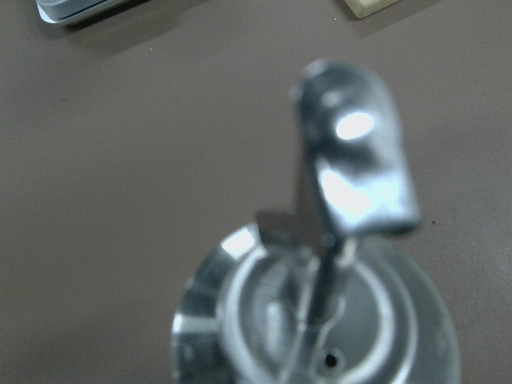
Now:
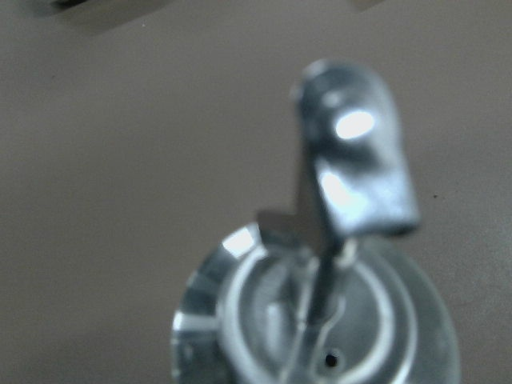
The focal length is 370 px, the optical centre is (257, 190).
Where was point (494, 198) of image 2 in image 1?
[493, 219]
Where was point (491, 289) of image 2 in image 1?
[491, 307]
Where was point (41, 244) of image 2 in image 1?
[58, 266]
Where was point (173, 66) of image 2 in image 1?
[181, 90]
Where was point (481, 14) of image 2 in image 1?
[479, 37]
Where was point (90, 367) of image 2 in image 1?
out of view
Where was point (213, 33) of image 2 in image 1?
[219, 56]
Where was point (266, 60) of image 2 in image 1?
[272, 83]
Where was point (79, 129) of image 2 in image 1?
[91, 152]
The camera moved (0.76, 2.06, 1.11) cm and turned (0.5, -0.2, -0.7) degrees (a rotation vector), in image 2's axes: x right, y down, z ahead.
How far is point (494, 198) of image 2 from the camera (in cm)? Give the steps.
In image 1: (493, 219)
Lens distortion: small
With the camera's turn undone = (493, 219) rotated by (-0.5, 0.2, 0.7) degrees = (495, 225)
Parallax in y = 225 - 198 = 27 px
Pixels from centre = 225 - 190 = 35 px
Depth = (focal length · move down - pixels from centre · move ahead) / parallax = (370 · 2.06 - 35 · 1.11) / 27 = (762.2 - 38.85) / 27 = 723.35 / 27 = 26.8 cm
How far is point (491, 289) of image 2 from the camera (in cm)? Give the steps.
In image 1: (491, 307)
Lens distortion: small
With the camera's turn undone = (491, 307) rotated by (-0.5, 0.2, 0.7) degrees = (492, 314)
Parallax in y = 314 - 289 = 25 px
Pixels from centre = 314 - 190 = 124 px
Depth = (focal length · move down - pixels from centre · move ahead) / parallax = (370 · 2.06 - 124 · 1.11) / 25 = (762.2 - 137.64) / 25 = 624.56 / 25 = 25.0 cm
